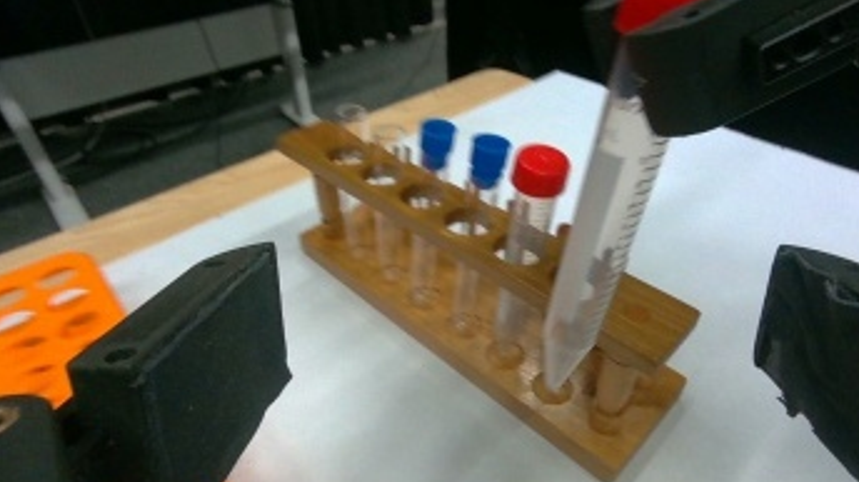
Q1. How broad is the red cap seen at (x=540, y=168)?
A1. 1.9 centimeters, roughly.

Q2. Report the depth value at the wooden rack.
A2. 24.0 centimeters from the camera.

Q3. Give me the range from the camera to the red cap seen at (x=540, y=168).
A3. I'd say 19.7 centimeters.

